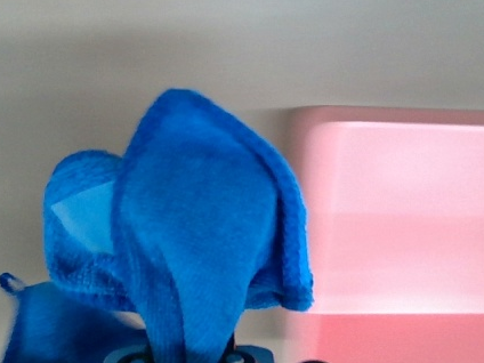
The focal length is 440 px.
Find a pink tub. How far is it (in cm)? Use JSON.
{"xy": [449, 215], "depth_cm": 42.8}
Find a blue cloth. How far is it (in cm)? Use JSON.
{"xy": [180, 232], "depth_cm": 15.1}
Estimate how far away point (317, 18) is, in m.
0.364
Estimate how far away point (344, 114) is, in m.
0.390
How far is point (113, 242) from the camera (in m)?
0.164
